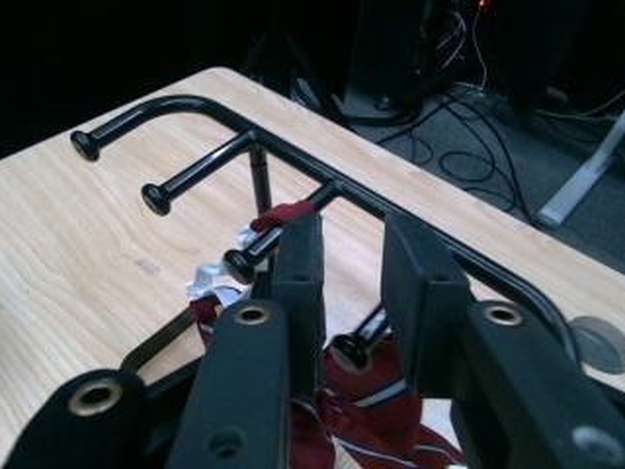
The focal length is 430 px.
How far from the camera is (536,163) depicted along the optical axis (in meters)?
1.523

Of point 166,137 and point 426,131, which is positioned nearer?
point 166,137

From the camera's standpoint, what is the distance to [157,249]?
0.375 m

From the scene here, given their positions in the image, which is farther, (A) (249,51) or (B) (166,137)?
(A) (249,51)

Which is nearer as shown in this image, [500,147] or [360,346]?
[360,346]

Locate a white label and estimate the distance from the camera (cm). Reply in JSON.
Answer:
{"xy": [209, 284], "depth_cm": 22.8}

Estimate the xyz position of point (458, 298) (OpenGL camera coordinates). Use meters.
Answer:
(0.026, -0.011, -0.076)

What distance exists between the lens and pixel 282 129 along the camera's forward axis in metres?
0.501

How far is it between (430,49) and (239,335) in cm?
181.5

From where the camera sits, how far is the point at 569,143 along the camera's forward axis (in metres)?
1.613

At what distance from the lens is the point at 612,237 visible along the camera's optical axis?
1295mm

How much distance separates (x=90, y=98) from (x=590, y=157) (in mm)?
1666

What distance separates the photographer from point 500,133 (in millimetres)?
1637

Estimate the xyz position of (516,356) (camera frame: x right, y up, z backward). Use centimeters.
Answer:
(2.9, -1.7, -6.0)

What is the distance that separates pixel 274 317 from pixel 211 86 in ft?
1.796

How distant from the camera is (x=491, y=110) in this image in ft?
5.724

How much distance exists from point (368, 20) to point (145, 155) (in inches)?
48.01

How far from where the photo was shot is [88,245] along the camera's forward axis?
377mm
